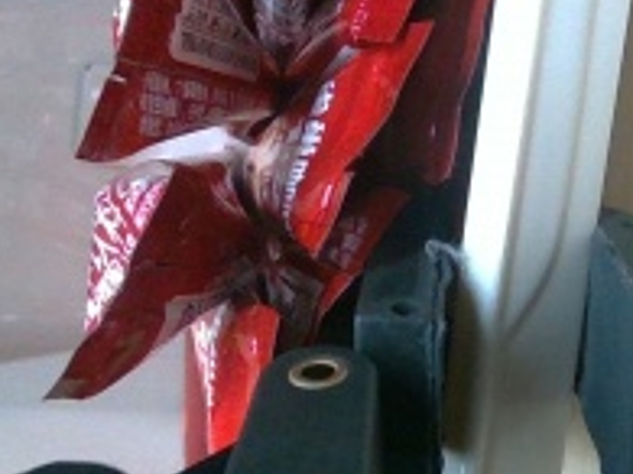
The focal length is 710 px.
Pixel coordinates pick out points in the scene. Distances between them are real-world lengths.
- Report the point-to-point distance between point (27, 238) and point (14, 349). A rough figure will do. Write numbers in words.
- twenty-seven millimetres
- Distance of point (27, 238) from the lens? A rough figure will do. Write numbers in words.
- one hundred eighty-seven millimetres
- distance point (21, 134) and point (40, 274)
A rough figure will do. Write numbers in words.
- thirty-four millimetres
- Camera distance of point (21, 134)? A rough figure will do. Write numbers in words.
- one hundred eighty-five millimetres
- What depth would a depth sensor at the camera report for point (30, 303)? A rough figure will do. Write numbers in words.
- one hundred eighty-eight millimetres
